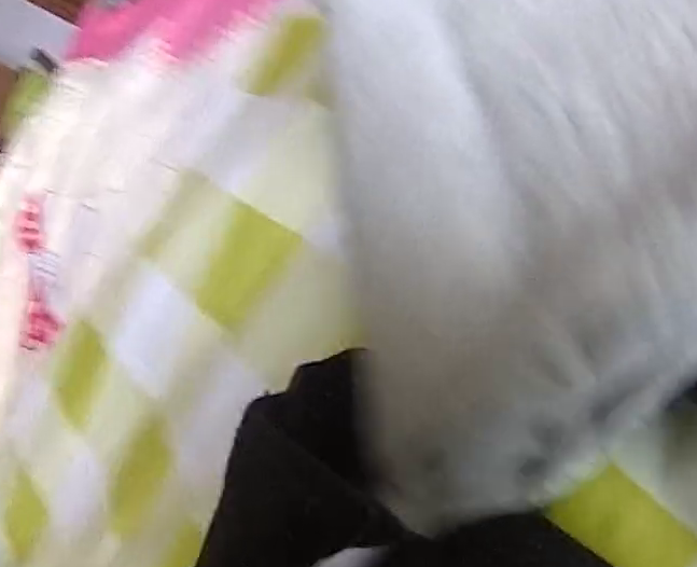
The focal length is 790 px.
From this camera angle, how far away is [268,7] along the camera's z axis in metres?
0.49

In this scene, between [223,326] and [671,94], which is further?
[223,326]

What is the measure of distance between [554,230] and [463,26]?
7.5cm

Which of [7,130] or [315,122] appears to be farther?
[7,130]

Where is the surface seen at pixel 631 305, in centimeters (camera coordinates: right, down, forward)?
(4.4, 0.2, 11.8)

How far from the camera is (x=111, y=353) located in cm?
42.1

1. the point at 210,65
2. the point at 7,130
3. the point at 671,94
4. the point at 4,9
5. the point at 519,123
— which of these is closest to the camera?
the point at 671,94

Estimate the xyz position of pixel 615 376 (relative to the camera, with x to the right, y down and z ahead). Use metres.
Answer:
(0.043, 0.013, 0.123)

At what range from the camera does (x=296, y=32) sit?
1.384 ft

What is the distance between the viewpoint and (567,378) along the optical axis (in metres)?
0.13

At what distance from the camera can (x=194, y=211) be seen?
41.3cm

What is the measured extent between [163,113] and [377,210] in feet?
1.36

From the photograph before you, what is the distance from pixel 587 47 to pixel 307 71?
0.804 ft

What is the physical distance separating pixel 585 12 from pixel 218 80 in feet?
1.22

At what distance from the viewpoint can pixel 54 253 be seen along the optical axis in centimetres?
59.9

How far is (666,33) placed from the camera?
0.14 meters

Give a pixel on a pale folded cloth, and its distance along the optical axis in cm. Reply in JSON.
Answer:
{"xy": [668, 65], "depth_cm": 13.1}

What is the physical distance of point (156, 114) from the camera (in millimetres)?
564
